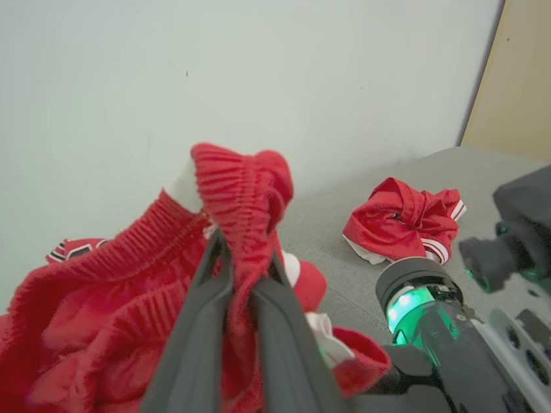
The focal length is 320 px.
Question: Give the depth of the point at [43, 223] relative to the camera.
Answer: Estimated at 0.493 meters.

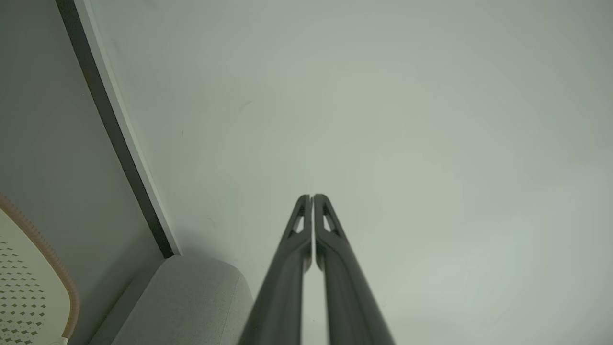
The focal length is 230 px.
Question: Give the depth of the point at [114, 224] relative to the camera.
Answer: Estimated at 0.623 meters.

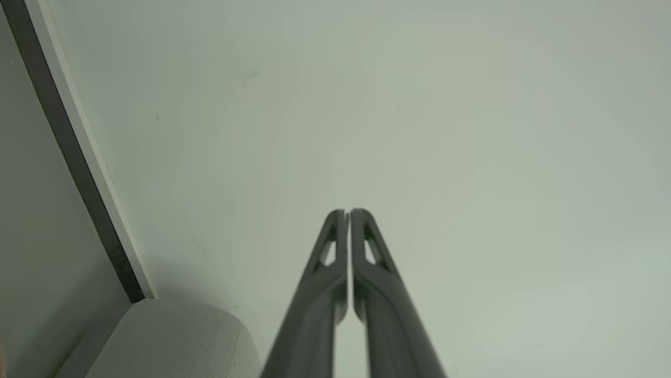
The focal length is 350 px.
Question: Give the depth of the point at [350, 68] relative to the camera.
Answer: Estimated at 0.559 meters.

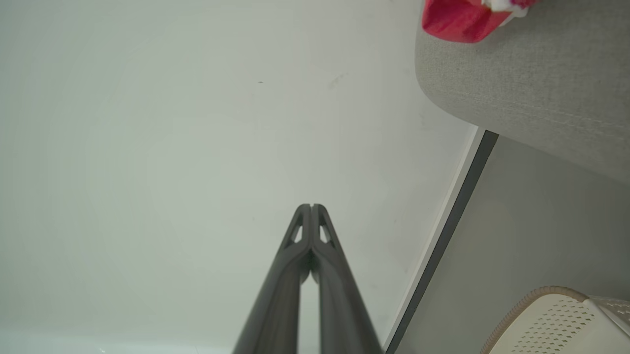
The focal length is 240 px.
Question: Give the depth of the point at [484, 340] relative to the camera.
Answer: Estimated at 0.568 meters.

